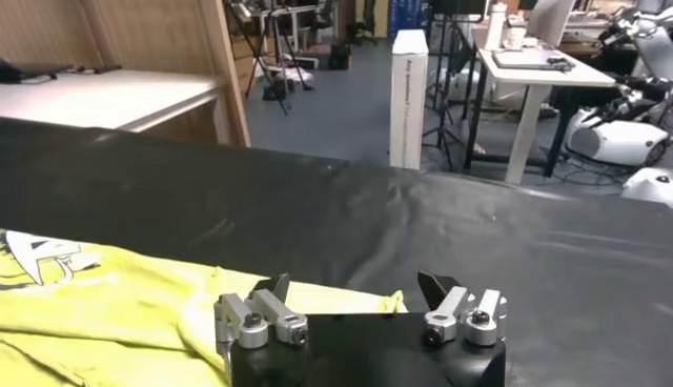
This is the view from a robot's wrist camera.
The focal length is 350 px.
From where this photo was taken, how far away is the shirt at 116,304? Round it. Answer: 36 cm.
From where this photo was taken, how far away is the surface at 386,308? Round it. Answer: 35 cm.
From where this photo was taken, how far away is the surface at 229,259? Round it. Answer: 43 cm.
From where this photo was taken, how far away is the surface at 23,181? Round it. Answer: 62 cm.
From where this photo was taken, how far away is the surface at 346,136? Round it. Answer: 290 cm.
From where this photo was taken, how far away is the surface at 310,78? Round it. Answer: 453 cm.
